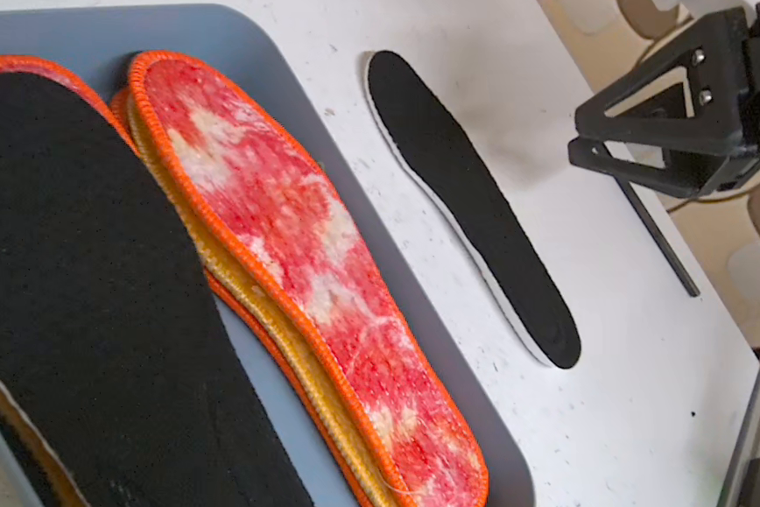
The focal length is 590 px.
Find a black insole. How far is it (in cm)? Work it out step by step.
Location: (75, 263)
Opposite edges: (77, 486), (251, 386)
Span in the image = sqrt((251 - 77)^2 + (486 - 386)^2) = 201 px
True span: about 6.6 cm
Distance = focal length * true span / span in the image = 590 * 6.6 / 201 = 19.4 cm
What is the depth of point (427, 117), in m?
0.415
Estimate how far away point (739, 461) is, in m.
0.506
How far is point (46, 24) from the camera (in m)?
0.219
